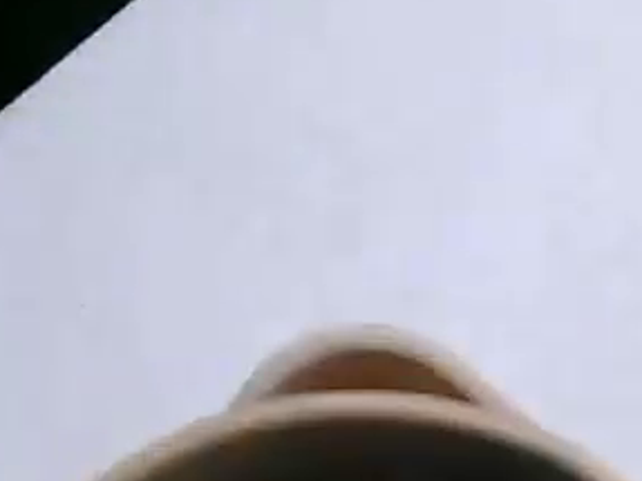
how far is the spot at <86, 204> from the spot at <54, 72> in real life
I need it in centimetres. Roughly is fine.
About 5 cm apart.
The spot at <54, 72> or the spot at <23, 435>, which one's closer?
It's the spot at <23, 435>.
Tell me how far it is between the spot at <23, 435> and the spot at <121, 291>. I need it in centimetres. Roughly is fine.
About 5 cm apart.
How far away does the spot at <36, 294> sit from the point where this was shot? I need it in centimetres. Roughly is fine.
It's about 33 cm away.
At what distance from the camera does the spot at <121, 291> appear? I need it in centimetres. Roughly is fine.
It's roughly 32 cm from the lens.
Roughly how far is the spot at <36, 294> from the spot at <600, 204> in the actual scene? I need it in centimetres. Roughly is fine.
Just about 18 cm.
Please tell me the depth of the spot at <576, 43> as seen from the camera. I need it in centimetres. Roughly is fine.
It's about 32 cm away.
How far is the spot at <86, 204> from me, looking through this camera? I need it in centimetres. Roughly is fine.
It's 33 cm away.
